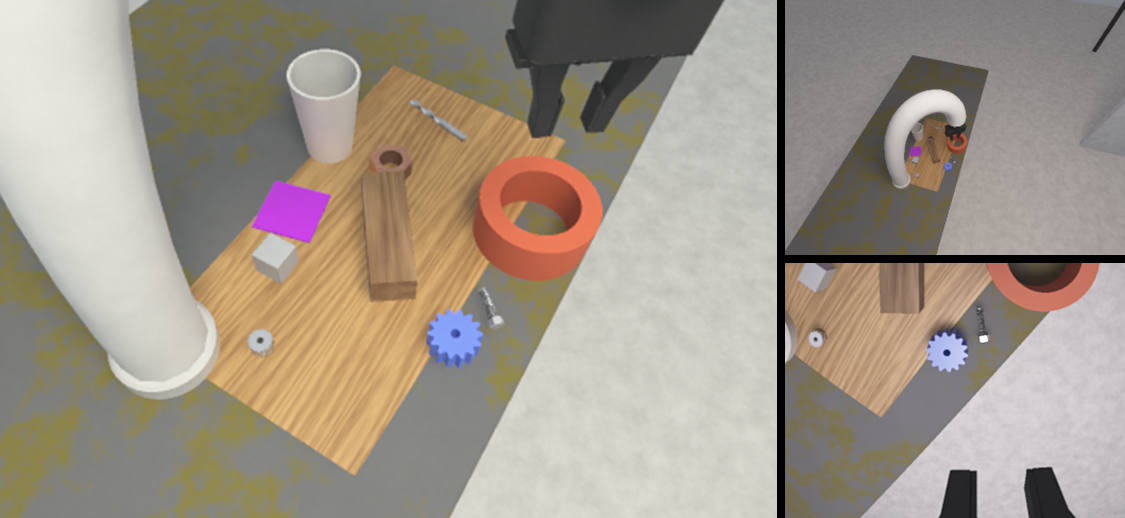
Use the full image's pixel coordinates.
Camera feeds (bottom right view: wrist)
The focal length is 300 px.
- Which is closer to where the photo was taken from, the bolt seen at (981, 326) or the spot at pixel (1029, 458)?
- the bolt seen at (981, 326)
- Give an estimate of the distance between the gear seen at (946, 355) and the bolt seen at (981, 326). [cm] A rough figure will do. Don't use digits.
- five centimetres
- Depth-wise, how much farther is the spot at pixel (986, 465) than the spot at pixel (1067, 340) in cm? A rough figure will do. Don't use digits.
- thirty-five centimetres
